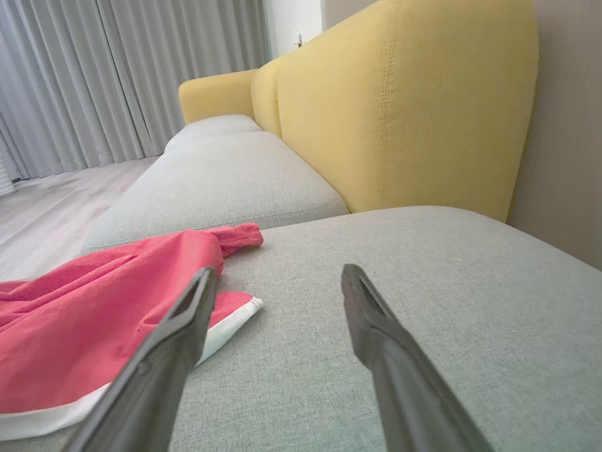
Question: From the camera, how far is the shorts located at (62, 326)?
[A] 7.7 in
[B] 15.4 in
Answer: A

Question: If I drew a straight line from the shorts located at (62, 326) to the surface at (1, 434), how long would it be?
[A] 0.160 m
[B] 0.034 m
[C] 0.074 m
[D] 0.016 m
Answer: C

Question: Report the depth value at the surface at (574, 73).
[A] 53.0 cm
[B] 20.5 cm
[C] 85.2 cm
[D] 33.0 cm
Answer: A

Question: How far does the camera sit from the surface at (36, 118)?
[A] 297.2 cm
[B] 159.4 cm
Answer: A

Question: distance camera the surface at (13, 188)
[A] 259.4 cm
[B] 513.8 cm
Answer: A

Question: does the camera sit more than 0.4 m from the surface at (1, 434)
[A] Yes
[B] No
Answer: B

